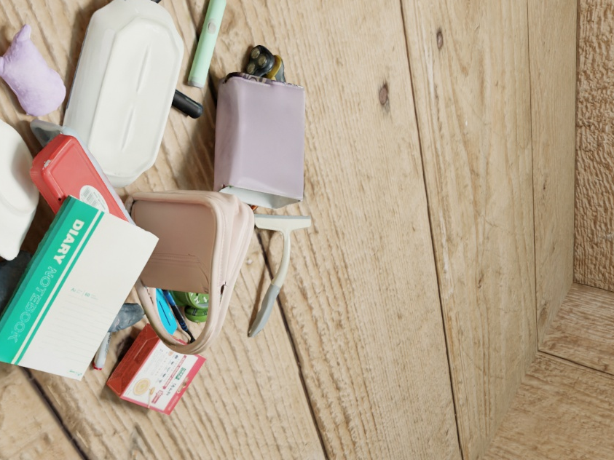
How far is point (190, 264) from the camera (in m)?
0.90
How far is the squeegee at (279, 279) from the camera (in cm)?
126.1
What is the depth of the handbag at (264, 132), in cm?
107.8
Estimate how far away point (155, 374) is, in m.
1.04
